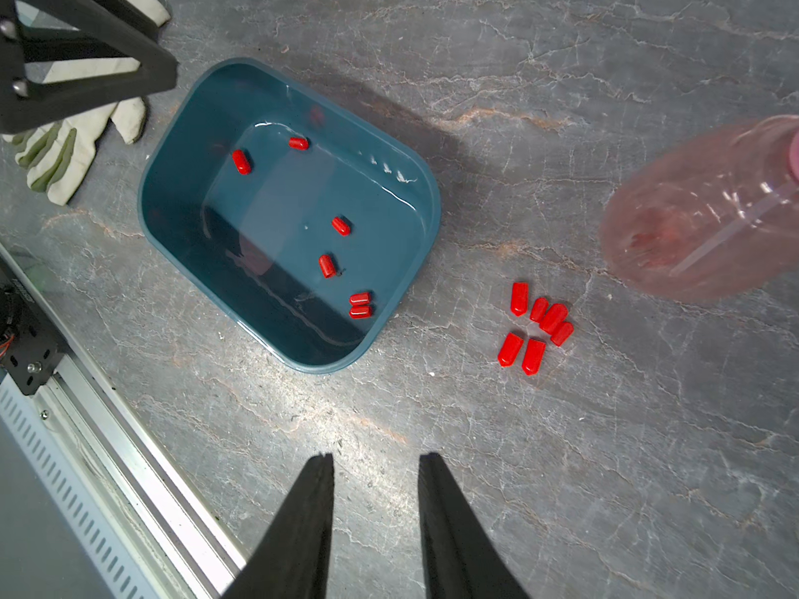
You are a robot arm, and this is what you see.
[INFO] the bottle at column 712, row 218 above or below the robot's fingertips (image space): above
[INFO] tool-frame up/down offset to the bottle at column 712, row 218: 4.5 cm up
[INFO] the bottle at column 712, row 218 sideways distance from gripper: 15.7 cm right
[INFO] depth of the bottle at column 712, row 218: 15.7 cm
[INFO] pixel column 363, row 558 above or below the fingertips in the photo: below
